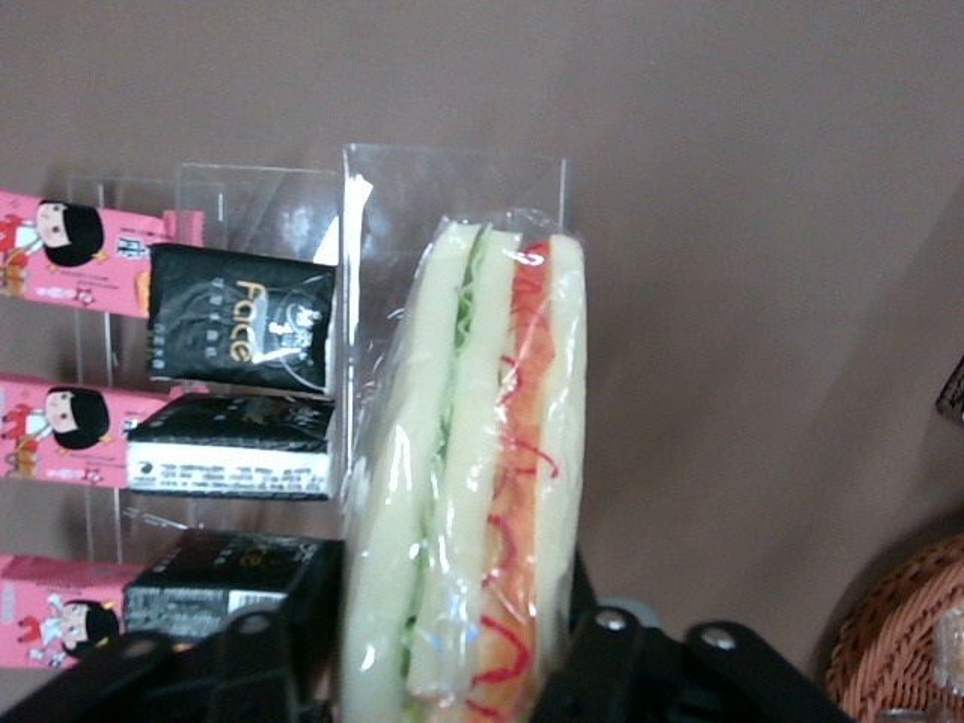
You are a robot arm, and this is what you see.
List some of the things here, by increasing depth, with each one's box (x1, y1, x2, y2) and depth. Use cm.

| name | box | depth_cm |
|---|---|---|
| black square packet | [127, 393, 334, 499] | 21.1 |
| black square packet | [124, 529, 343, 643] | 21.9 |
| black square packet | [148, 244, 336, 393] | 22.4 |
| pink snack packet | [0, 190, 203, 318] | 26.7 |
| pink snack packet | [0, 374, 172, 488] | 27.9 |
| pink snack packet | [0, 554, 142, 667] | 29.2 |
| brown wicker basket | [827, 535, 964, 723] | 33.5 |
| clear plastic stand | [68, 164, 340, 563] | 33.5 |
| clear plastic stand | [337, 143, 569, 479] | 33.7 |

